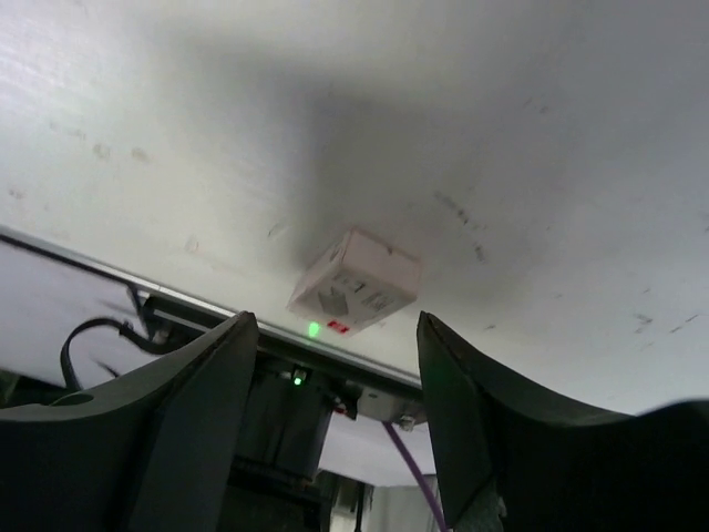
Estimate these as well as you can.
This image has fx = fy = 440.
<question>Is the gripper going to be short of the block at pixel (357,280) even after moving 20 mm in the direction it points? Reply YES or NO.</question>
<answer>NO</answer>
